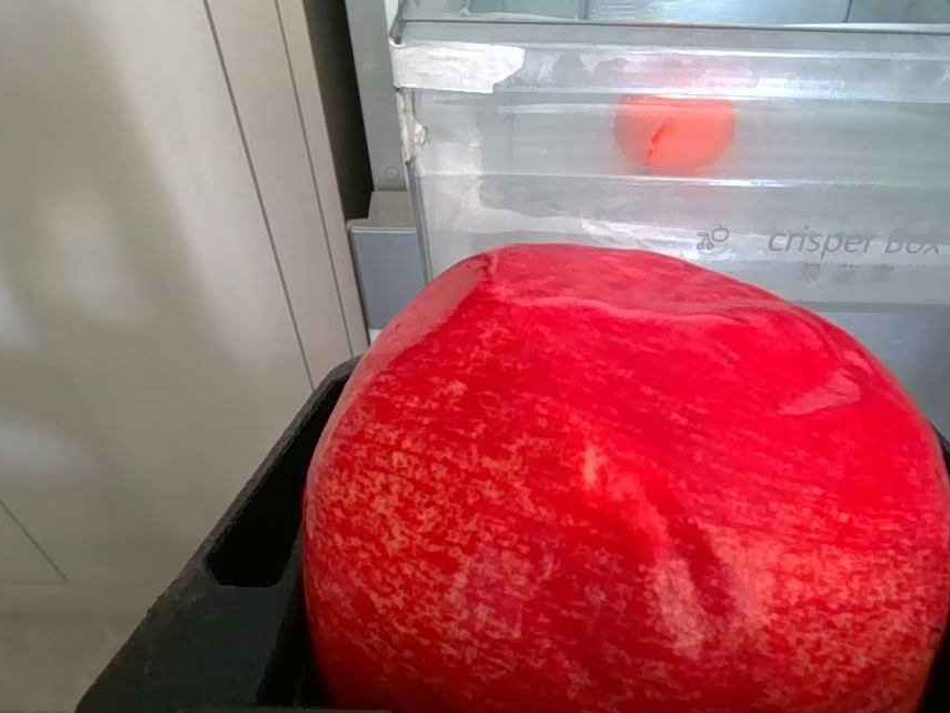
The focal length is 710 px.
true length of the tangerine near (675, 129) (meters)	0.054
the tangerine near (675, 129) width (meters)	0.033
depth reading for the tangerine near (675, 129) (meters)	0.326
